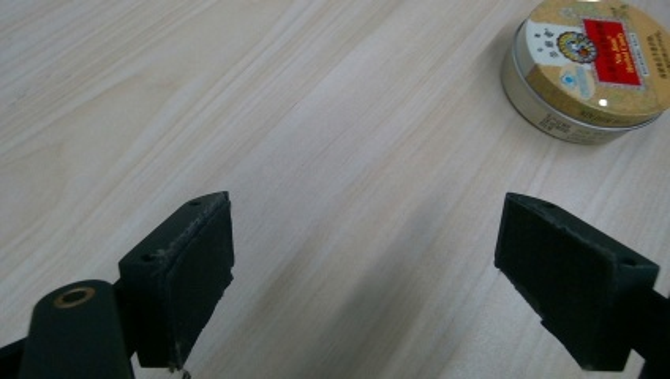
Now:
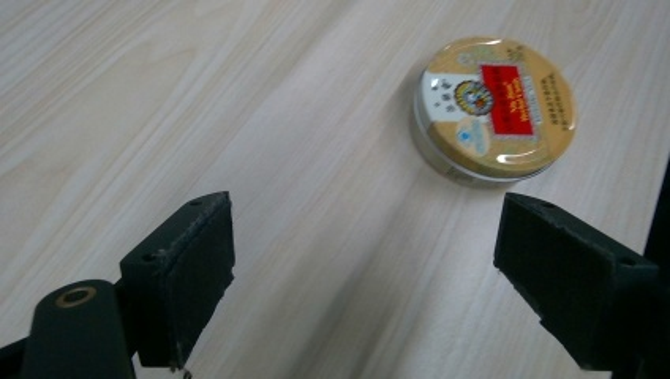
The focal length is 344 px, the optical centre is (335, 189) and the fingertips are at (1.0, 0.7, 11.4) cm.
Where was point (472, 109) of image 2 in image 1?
[576, 57]
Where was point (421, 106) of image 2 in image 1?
[521, 52]
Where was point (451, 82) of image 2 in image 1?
[553, 32]
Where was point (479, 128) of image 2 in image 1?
[583, 74]
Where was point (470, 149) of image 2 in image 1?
[574, 91]
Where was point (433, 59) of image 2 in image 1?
[535, 9]
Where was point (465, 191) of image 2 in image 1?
[556, 145]
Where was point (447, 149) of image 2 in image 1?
[549, 92]
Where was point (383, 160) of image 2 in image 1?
[473, 109]
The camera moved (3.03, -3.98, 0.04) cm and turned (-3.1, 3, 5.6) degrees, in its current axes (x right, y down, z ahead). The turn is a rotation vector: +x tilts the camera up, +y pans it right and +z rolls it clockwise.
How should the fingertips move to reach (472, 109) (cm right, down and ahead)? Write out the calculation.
Match in image 1: (576, 57)
Lens distortion: small
Without the rotation = (576, 57) rotated by (3.1, -3, -5.6) degrees = (541, 18)
Shift in y = 18 - 109 = -91 px
Pixels from centre = 18 - 189 = -171 px
Depth = (focal length * move down - pixels from centre * move ahead) / shift = (344 * (-3.98) - (-171) * 0.04) / (-91) = (-1369.12 - (-6.84)) / (-91) = -1362.28 / (-91) = 15.0 cm
Right of the camera = (x - centre x) * depth / focal length = (472 - 335) * 15.0 / 344 = 6.0 cm
Down from the camera = (y - centre y) * depth / focal length = (109 - 189) * 15.0 / 344 = -3.5 cm
Offset = (right, down, depth) - fingertips = (6.0, -3.5, 15.0) - (1.0, 0.7, 11.4) = (5.0, -4.2, 3.6) cm
Between the fingers? no
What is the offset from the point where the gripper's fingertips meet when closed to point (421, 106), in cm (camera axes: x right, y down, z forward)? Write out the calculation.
Match in image 1: (521, 52)
Lens distortion: small
Without the rotation = (521, 52) rotated by (3.1, -3, -5.6) degrees = (488, 17)
Shift in y = 17 - 106 = -89 px
Pixels from centre = 17 - 189 = -172 px
Depth = (focal length * move down - pixels from centre * move ahead) / shift = (344 * (-3.98) - (-172) * 0.04) / (-89) = (-1369.12 - (-6.88)) / (-89) = -1362.24 / (-89) = 15.3 cm
Right of the camera = (x - centre x) * depth / focal length = (421 - 335) * 15.3 / 344 = 3.8 cm
Down from the camera = (y - centre y) * depth / focal length = (106 - 189) * 15.3 / 344 = -3.7 cm
Offset = (right, down, depth) - fingertips = (3.8, -3.7, 15.3) - (1.0, 0.7, 11.4) = (2.8, -4.4, 3.9) cm
Between the fingers? no
